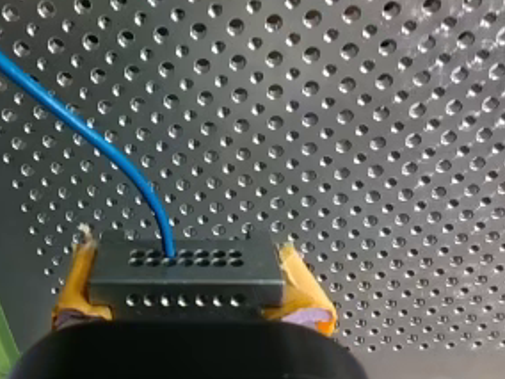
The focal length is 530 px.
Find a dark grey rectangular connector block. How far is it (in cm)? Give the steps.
Location: (221, 280)
Edge pixels: (91, 276), (281, 276)
Apparent size = 281 - 91 = 190 px
True size ≈ 4.0 cm
Depth = focal length · true size / apparent size = 530 · 4.0 / 190 = 11.2 cm
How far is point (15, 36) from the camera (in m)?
0.298
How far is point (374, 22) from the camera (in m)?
0.283
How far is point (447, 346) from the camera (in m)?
0.424
